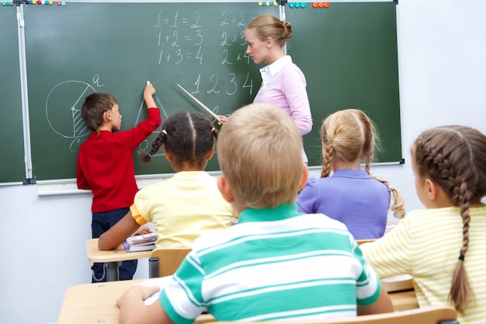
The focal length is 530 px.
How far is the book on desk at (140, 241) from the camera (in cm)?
233.7
